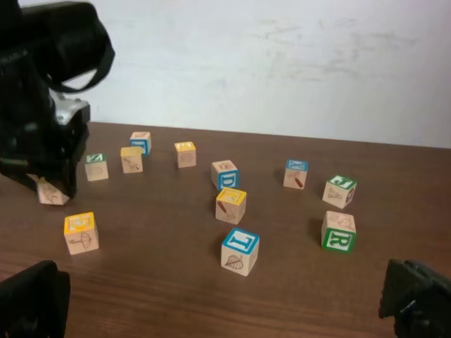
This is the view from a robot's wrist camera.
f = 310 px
lateral delta fingertips to the yellow cube at x=82, y=238
Tell me briefly.
0.137 m left, roughly.
If the hand keeps moving straight where it points, how far until the fingertips are level with the yellow cube at x=82, y=238? Tell me briefly.
That'd be 0.191 m.
Would the hand remain short of the green-bordered cube at x=338, y=230 following a 0.1 m forward move along its axis? Answer yes or no.
yes
With respect to the gripper, is the green-bordered cube at x=338, y=230 located on the left or on the right? Tell me briefly.
Right!
